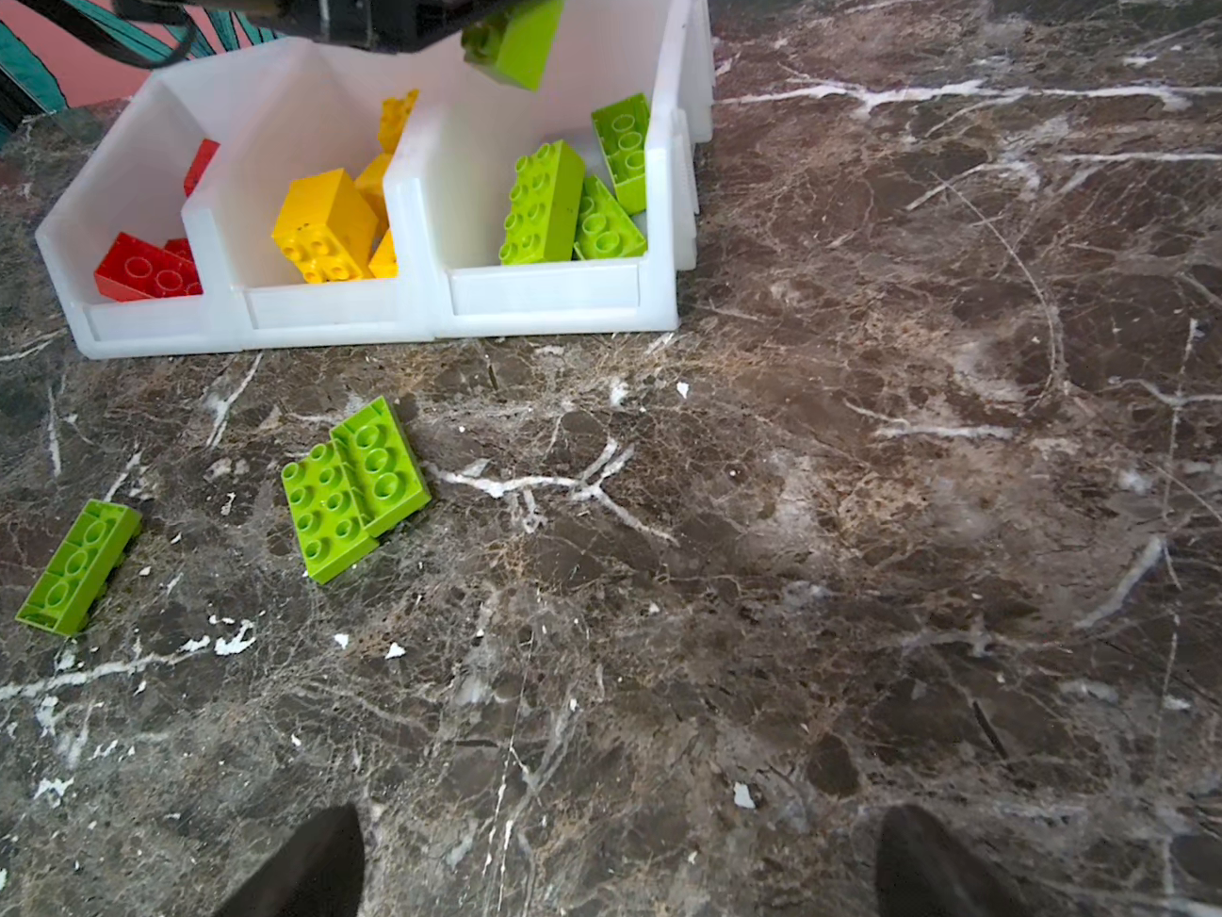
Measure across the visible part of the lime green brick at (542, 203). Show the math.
True size ≈ 3.6 cm
Endpoints: (509, 198), (577, 209)
Size in pixels = √((577 - 509)² + (209 - 198)²) = 69 px
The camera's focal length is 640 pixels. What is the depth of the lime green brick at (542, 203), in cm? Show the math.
Depth = focal length × true size / size in pixels = 640 × 3.6 / 69 = 33.4 cm
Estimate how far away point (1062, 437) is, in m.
0.233
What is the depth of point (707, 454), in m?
0.270
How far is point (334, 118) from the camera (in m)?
0.392
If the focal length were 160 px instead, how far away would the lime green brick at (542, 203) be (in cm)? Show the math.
Depth = focal length × true size / size in pixels = 160 × 3.6 / 69 = 8.3 cm
